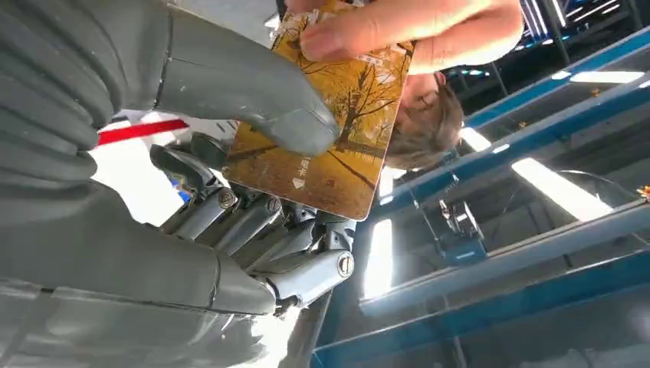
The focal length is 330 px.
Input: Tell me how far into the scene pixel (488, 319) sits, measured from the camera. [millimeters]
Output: The depth is 1909 millimeters.
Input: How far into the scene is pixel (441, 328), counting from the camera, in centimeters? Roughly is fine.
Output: I'd say 198 centimeters.
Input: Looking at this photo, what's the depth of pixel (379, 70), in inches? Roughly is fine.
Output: Estimated at 5 inches.
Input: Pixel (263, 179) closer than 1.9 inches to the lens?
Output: Nope.
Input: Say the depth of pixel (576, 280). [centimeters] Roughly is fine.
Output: Looks like 177 centimeters.
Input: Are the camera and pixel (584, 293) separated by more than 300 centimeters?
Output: Nope.
